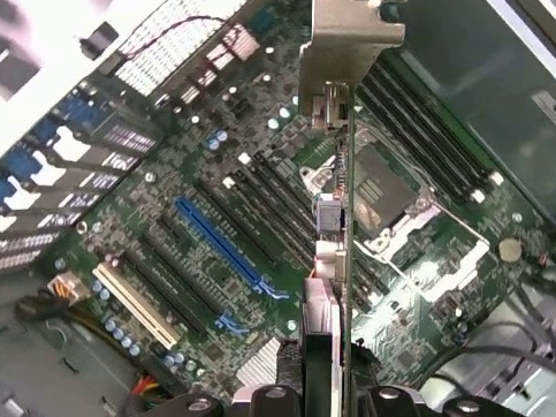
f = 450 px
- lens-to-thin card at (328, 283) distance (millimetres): 152
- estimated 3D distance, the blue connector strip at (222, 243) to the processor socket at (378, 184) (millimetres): 132
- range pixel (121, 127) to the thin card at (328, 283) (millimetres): 188
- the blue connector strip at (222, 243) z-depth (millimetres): 358
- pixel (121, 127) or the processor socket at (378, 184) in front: pixel (121, 127)
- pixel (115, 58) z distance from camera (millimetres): 230
